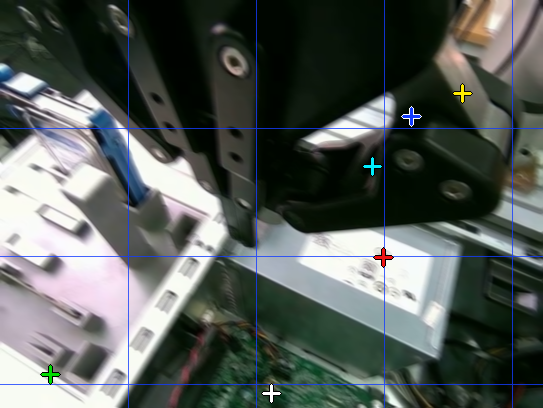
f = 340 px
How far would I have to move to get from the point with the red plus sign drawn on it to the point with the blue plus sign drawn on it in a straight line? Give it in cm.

Estimated: 15.8 cm.

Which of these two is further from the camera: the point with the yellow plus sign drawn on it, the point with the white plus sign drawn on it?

The point with the white plus sign drawn on it is deeper.

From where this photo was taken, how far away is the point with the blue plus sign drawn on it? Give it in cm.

Depth: 7.1 cm.

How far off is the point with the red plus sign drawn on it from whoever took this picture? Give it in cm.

21.4 cm from the camera.

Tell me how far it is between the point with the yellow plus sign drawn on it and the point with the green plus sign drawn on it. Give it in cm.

Somewhere around 37.8 cm.

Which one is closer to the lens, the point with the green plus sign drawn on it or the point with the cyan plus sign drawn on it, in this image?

I'd say the point with the cyan plus sign drawn on it.

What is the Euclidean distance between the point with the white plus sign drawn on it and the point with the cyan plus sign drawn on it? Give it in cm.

~26.5 cm

